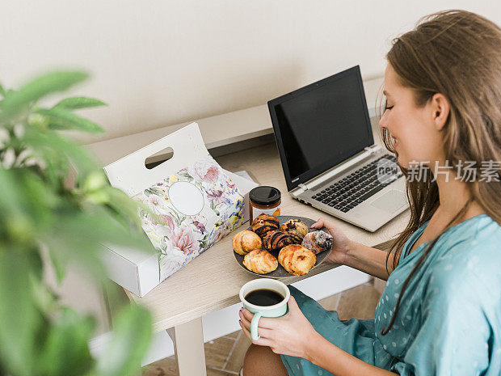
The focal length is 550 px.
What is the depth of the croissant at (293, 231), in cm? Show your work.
Edge pixels: (281, 224), (302, 242)
Physical size ≈ 5.8 cm
Apparent size = √((302 − 281)² + (242 − 224)²) = 28 px
Distance = focal length × physical size ÷ apparent size = 550 × 5.8 ÷ 28 = 113.9 cm
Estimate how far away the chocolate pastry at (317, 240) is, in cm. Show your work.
Edge pixels: (301, 242), (332, 242)
Physical size ≈ 6.5 cm
Apparent size = 332 − 301 = 31 px
Distance = focal length × physical size ÷ apparent size = 550 × 6.5 ÷ 31 = 115.3 cm
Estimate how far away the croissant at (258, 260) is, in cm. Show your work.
Edge pixels: (243, 262), (278, 262)
Physical size ≈ 7.0 cm
Apparent size = 278 − 243 = 35 px
Distance = focal length × physical size ÷ apparent size = 550 × 7.0 ÷ 35 = 110.0 cm
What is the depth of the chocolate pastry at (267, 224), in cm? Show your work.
Edge pixels: (252, 231), (277, 218)
Physical size ≈ 5.9 cm
Apparent size = √((277 − 252)² + (231 − 218)²) = 28 px
Distance = focal length × physical size ÷ apparent size = 550 × 5.9 ÷ 28 = 115.9 cm
